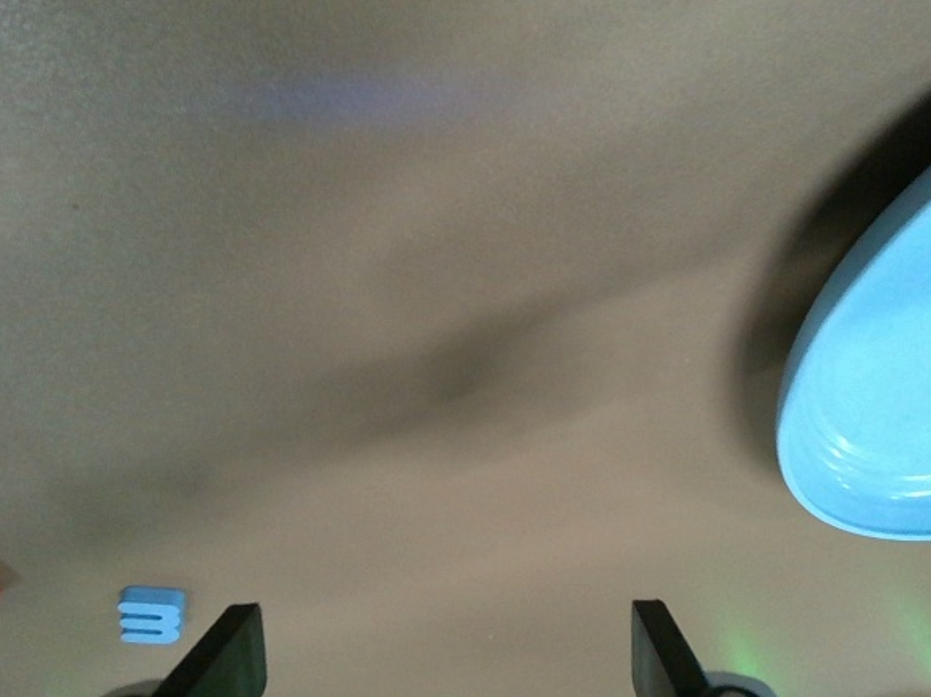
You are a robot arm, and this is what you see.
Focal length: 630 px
In which direction and by how much should the end effector translate sideways to align with the sky blue plate at (907,415)?
(A) left by 6.4 inches (B) right by 6.4 inches
Answer: B
So how far away from us is the sky blue plate at (907,415) in this picture?
(A) 8.8 inches (B) 5.9 inches (C) 3.9 inches (D) 13.2 inches
Answer: A
In the end effector frame, what up/down move lines me up with the sky blue plate at (907,415)?
(A) down by 1.6 inches (B) up by 1.6 inches
Answer: B
